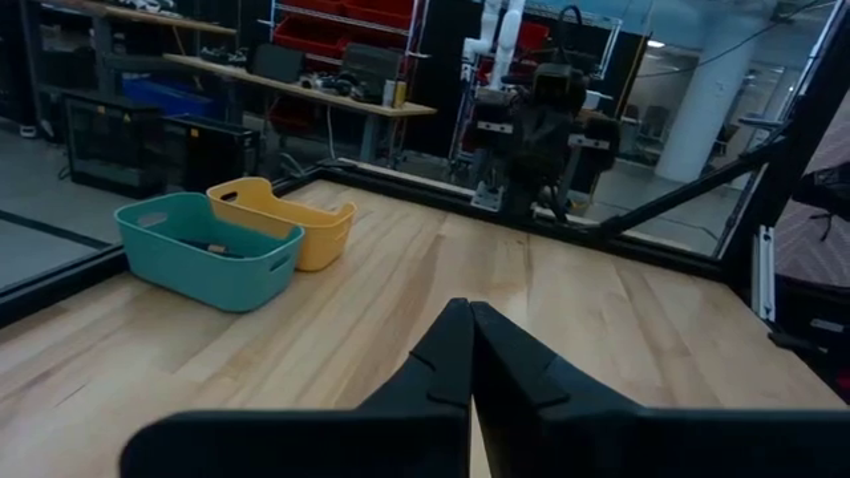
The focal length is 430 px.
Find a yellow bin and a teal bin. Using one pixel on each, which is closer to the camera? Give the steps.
Yellow bin: pixel (246, 193), depth ≈ 52.2 cm
Teal bin: pixel (237, 276), depth ≈ 36.2 cm
Depths: 36.2 < 52.2
Answer: teal bin
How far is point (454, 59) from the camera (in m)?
3.290
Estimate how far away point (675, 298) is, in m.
0.606
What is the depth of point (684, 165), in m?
3.975
